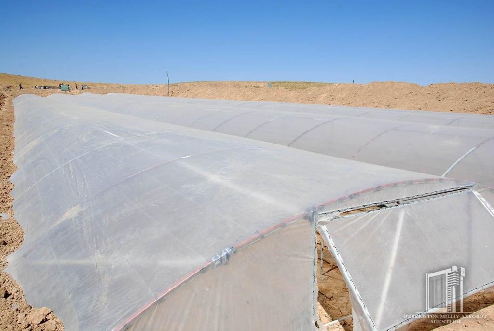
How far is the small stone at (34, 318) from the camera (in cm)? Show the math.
Edge pixels: (26, 317), (46, 317)
True size ~ 16.9 cm
Size in the image = 46 - 26 = 20 px
Focal length ~ 340 px
Depth = focal length * true size / size in the image = 340 * 16.9 / 20 = 287.3 cm
